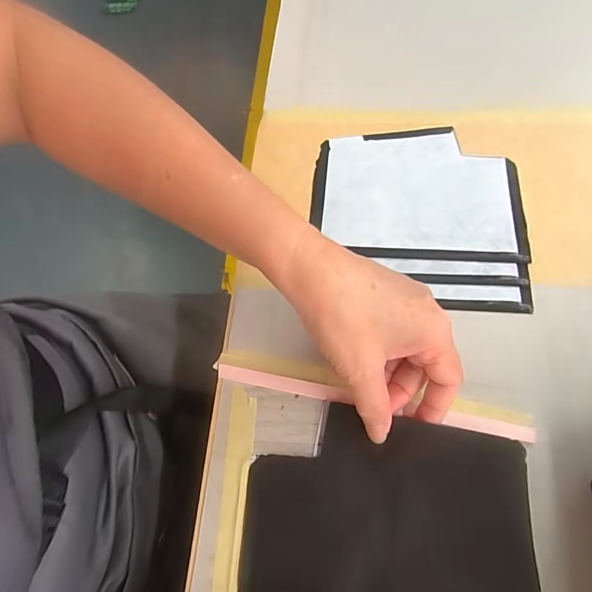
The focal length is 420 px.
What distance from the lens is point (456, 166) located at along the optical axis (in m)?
0.36

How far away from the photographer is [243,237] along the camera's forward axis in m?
0.23

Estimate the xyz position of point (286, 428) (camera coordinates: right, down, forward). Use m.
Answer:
(-0.006, 0.091, 0.290)

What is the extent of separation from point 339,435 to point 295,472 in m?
0.04

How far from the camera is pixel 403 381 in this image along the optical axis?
0.28m

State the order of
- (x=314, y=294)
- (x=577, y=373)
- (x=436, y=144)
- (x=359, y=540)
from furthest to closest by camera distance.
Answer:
(x=436, y=144)
(x=577, y=373)
(x=359, y=540)
(x=314, y=294)

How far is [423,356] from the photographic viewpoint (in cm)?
24.0

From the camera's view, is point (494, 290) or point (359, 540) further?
point (494, 290)

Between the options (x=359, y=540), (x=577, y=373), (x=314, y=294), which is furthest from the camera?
(x=577, y=373)

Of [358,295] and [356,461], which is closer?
[358,295]

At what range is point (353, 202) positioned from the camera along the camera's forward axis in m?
0.36

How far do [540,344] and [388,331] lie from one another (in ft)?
0.47

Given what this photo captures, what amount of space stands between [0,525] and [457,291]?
12.10 inches

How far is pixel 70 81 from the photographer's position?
234 mm

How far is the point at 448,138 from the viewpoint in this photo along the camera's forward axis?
1.239 feet

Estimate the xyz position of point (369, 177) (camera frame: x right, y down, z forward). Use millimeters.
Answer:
(65, -105, 368)

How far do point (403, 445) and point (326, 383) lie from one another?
0.07m

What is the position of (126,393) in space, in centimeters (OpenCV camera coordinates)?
(-13.4, 7.7, 33.5)

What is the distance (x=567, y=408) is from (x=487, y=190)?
179 millimetres

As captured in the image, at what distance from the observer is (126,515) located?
1.043 feet

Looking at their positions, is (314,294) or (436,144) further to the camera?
(436,144)

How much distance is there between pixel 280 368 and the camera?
1.005ft

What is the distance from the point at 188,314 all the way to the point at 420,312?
31.0 cm
